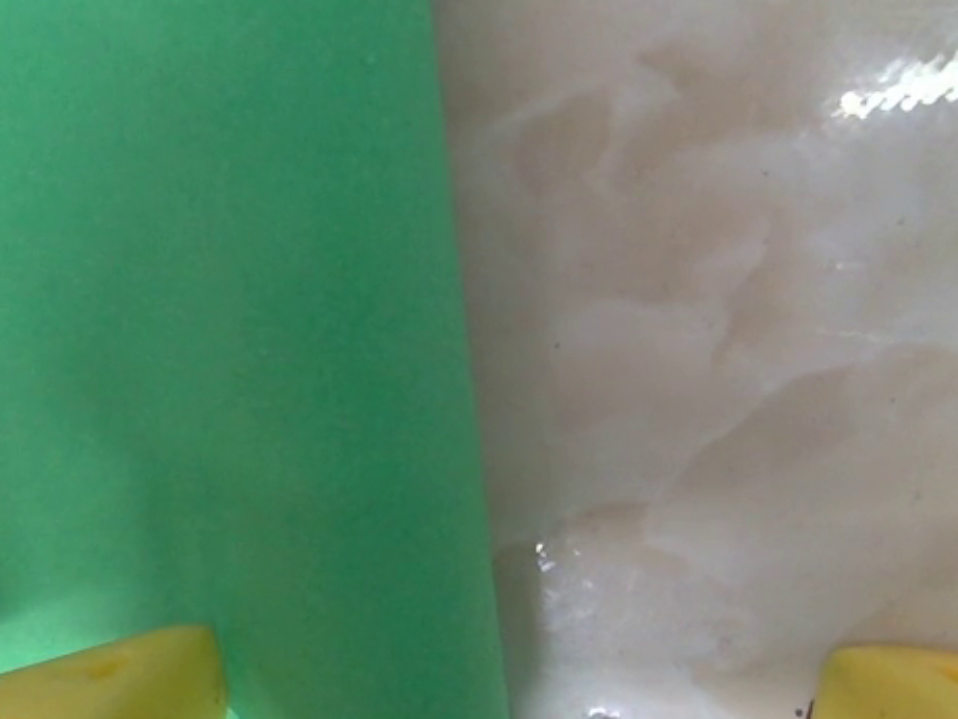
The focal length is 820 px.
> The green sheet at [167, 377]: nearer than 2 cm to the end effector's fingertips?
no
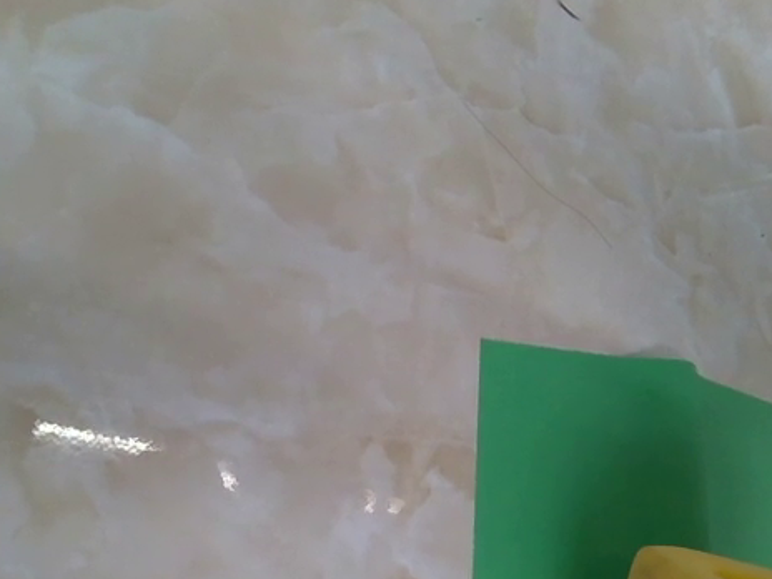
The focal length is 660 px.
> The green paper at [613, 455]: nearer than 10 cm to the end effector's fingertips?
no
